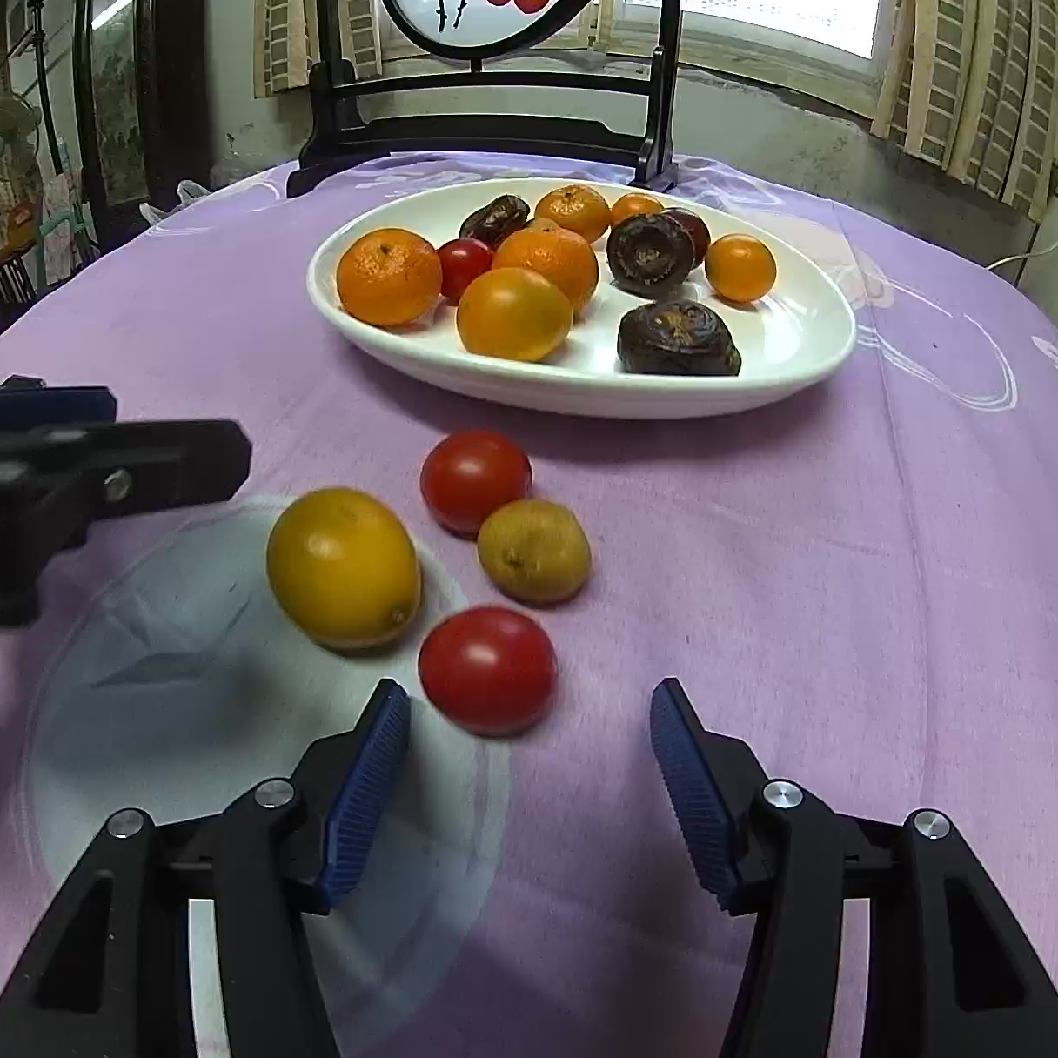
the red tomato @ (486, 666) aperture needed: 30 mm
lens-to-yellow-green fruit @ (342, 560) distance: 115 mm
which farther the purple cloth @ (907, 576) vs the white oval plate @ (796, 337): the white oval plate
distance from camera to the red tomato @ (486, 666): 108 mm
